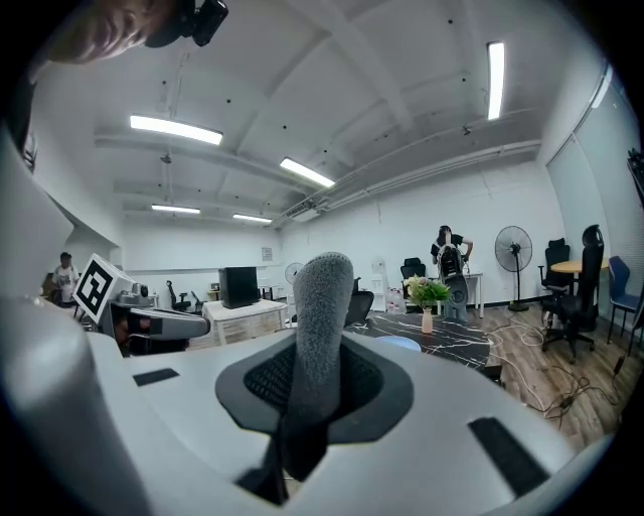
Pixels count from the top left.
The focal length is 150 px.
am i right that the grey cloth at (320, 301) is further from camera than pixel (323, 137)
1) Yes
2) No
2
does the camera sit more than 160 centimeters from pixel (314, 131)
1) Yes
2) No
1
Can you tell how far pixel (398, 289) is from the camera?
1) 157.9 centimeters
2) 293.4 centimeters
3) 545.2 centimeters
2
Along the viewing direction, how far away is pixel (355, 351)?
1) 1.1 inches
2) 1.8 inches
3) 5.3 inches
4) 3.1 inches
4
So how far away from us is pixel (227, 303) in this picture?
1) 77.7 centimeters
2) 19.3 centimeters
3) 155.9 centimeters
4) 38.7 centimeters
3
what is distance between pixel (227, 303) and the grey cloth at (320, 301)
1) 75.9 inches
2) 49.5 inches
1
